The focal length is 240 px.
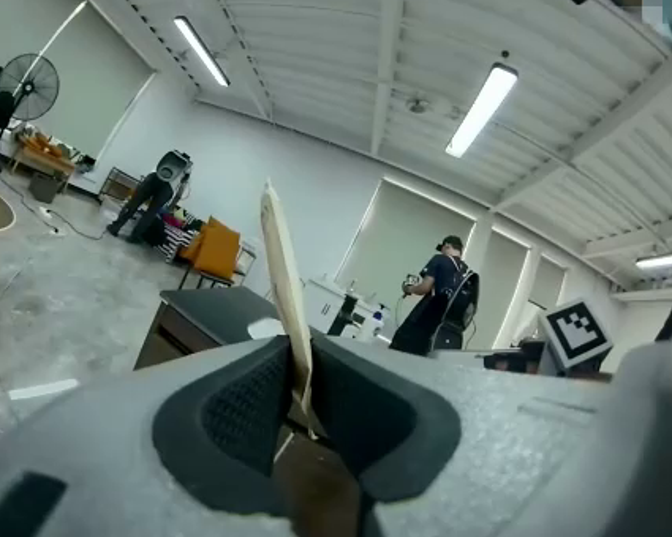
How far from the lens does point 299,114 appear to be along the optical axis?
3327 millimetres

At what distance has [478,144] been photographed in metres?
2.383

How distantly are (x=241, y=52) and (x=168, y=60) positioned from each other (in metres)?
1.989

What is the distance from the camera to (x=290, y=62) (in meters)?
2.174

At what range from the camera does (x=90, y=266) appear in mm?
1479

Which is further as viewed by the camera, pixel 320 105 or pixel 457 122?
pixel 320 105

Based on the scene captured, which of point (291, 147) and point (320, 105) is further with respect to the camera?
point (291, 147)

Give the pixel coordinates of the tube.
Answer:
(283, 281)

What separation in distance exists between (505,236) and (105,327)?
485.2 cm

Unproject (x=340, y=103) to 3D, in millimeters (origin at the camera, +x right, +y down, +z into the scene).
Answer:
(118, -2156, 2676)

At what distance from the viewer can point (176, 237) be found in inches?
112.24

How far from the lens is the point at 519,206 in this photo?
3.139 m

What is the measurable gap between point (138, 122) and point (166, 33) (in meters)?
1.661

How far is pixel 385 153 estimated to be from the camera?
10.756ft

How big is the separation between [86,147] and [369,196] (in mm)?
4829

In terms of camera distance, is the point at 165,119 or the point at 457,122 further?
the point at 165,119

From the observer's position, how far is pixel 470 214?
11.441 feet

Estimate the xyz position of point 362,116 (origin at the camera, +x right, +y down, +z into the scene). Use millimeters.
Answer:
(412, -2004, 2774)
